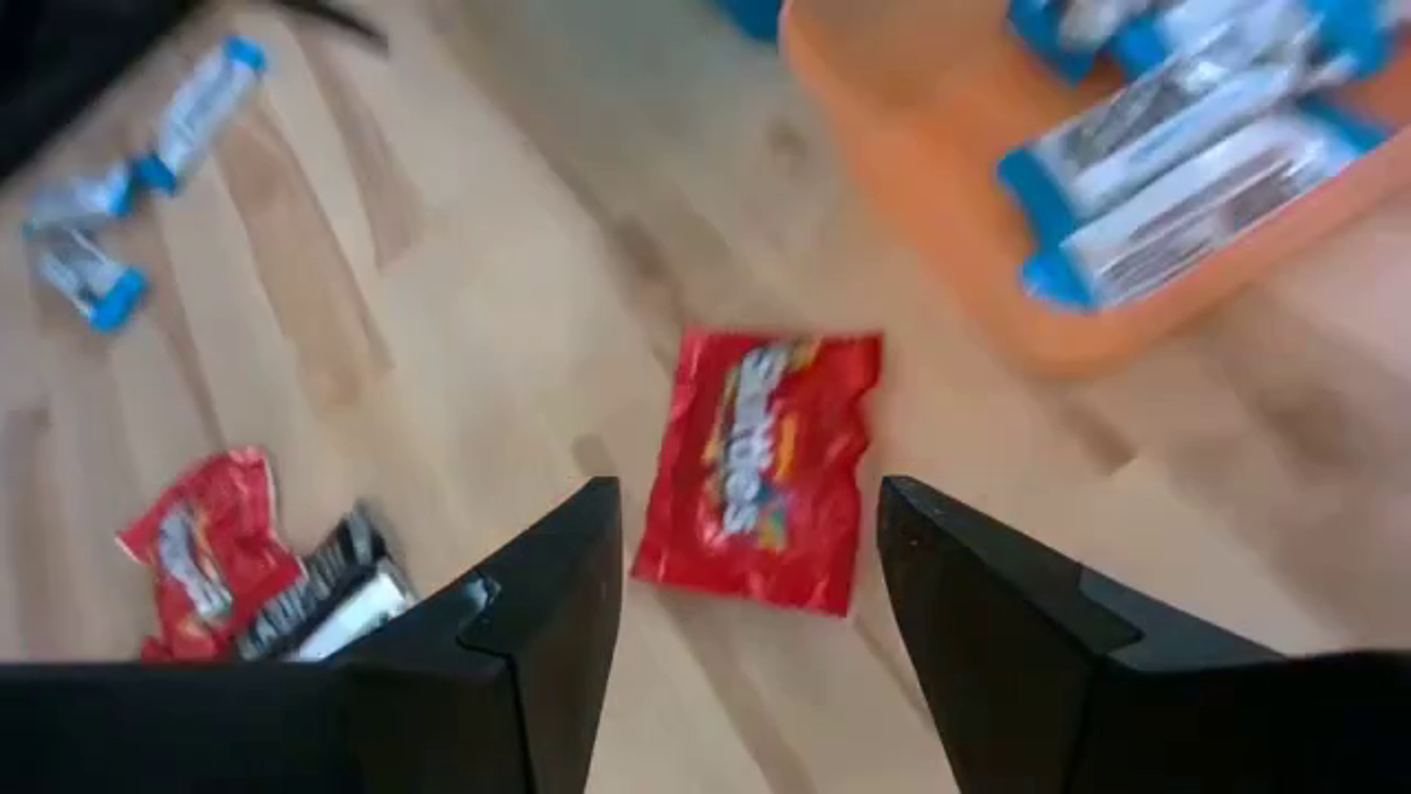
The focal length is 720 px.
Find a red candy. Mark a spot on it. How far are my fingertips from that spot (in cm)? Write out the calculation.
Where the fingertips would meet: at (772, 514), depth ~ 10.9 cm
Red candy: at (752, 510), depth ~ 20.5 cm
Forward = object depth - fingertip depth = 20.5 - 10.9 = 9.6 cm
Right of the fingertips ~ 0.4 cm
Down from the fingertips ~ 1.5 cm
Distance = sqrt(forward**2 + right**2 + down**2) = sqrt(9.6**2 + 0.4**2 + 1.5**2) = 9.7 cm
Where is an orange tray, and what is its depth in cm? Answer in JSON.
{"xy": [938, 95], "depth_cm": 23.9}
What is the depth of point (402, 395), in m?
0.279
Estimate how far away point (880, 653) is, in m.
0.191
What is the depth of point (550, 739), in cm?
6.7
